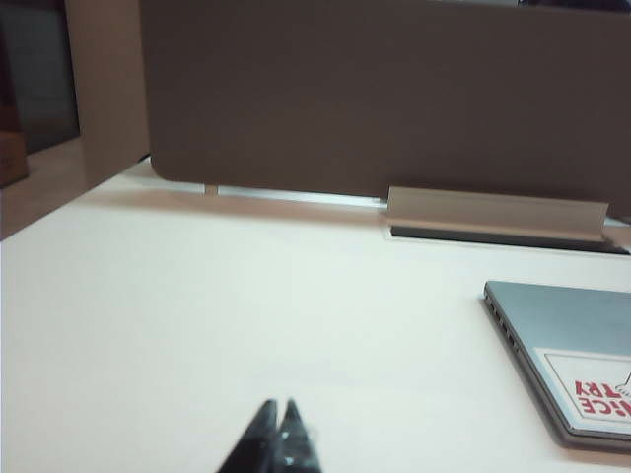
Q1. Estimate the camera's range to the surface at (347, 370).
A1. Approximately 15.4 inches

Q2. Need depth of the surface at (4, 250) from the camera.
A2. Approximately 21.7 inches

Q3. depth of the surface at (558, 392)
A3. Approximately 13.9 inches

